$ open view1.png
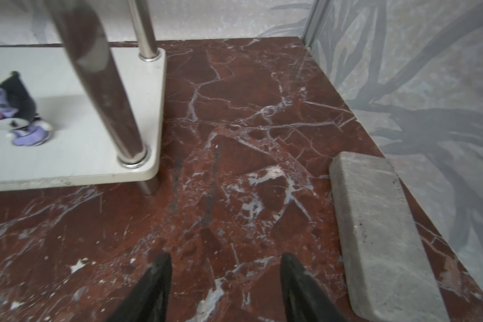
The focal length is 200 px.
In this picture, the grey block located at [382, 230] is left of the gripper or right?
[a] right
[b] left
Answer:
[a] right
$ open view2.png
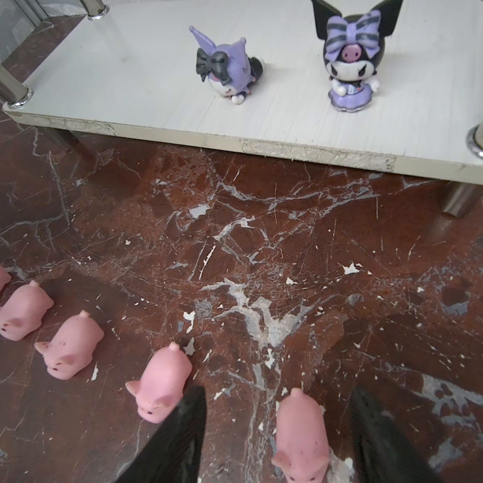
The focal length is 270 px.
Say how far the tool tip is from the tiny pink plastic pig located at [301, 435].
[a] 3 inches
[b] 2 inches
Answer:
[a] 3 inches
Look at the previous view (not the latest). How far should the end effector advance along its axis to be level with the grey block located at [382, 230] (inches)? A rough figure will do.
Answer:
3 inches
